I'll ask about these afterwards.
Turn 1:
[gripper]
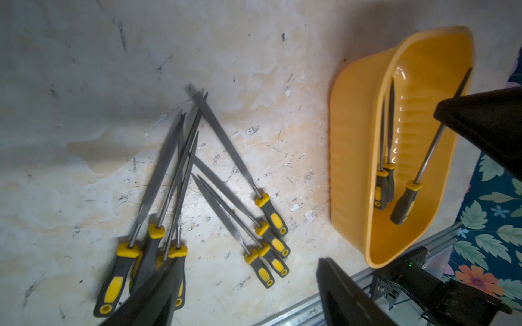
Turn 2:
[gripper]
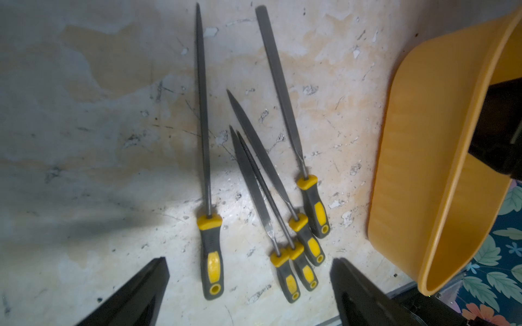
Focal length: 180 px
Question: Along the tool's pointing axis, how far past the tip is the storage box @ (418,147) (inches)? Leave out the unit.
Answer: 3.4

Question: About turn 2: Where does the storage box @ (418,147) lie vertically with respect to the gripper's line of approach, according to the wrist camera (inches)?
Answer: up 1.1

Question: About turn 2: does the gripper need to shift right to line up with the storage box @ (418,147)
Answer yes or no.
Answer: Yes

